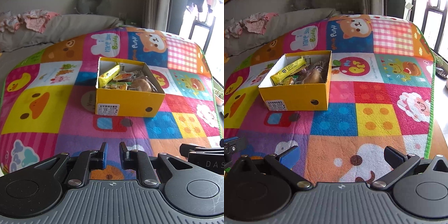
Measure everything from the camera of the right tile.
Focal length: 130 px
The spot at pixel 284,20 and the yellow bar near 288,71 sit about 98.6 cm from each other.
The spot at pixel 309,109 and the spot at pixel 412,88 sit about 32.2 cm from each other.
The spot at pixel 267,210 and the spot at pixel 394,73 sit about 48.8 cm from each other.
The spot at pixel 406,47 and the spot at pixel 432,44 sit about 238.7 cm from each other.
